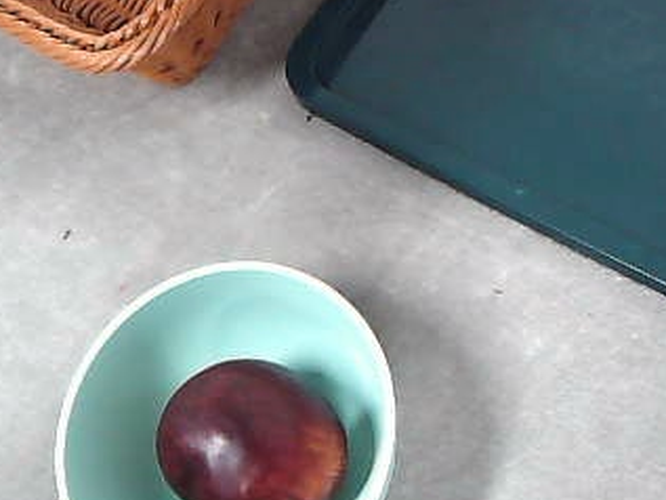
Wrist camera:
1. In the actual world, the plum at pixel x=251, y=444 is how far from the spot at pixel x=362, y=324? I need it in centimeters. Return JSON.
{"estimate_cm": 5.4}
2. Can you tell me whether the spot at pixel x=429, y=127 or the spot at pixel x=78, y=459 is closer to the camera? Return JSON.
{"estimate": "spot at pixel x=78, y=459"}
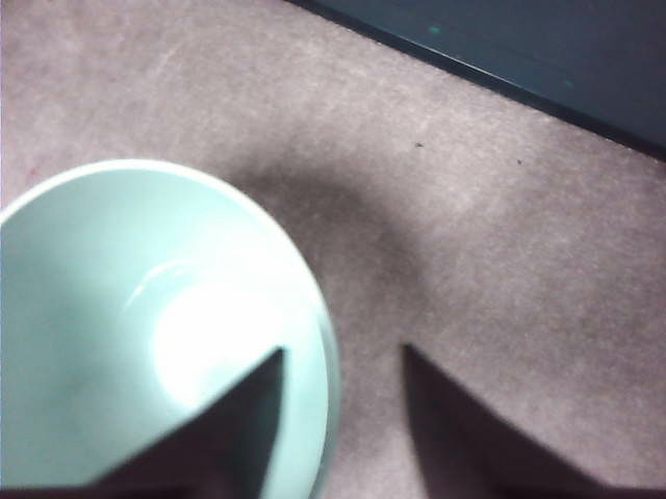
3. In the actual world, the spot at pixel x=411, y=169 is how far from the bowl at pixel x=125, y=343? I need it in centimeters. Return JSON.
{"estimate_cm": 12.3}
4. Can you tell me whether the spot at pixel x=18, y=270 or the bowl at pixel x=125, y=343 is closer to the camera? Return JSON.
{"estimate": "spot at pixel x=18, y=270"}
